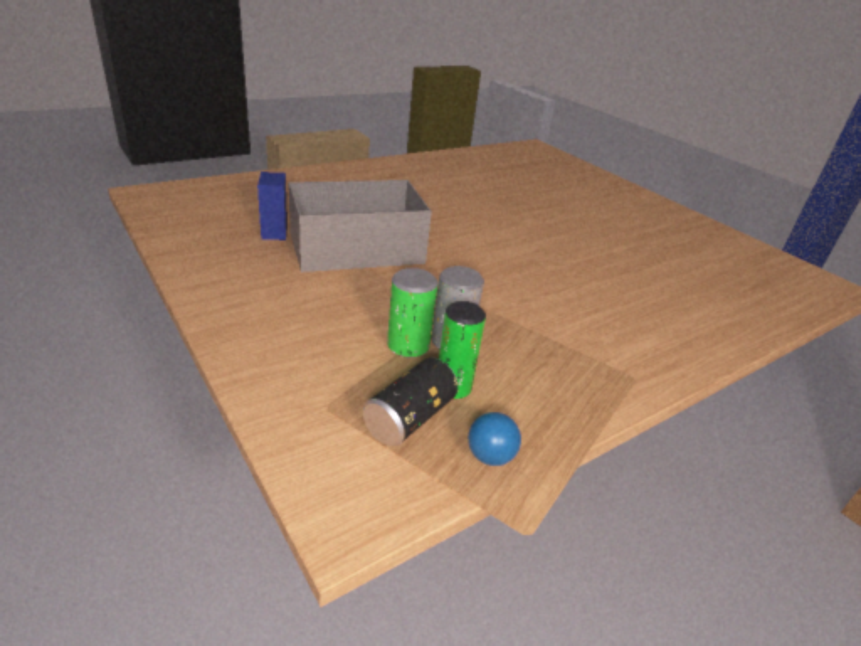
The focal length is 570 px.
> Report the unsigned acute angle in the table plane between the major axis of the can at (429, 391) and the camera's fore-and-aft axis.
About 33°.
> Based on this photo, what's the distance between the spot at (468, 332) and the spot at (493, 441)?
About 14.3cm.
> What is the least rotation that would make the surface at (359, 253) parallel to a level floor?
About 90°.
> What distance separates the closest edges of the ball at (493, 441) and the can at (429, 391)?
About 5.1cm.
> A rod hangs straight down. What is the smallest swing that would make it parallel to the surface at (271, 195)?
About 0°.
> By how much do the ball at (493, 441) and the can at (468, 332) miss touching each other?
About 7.3cm.
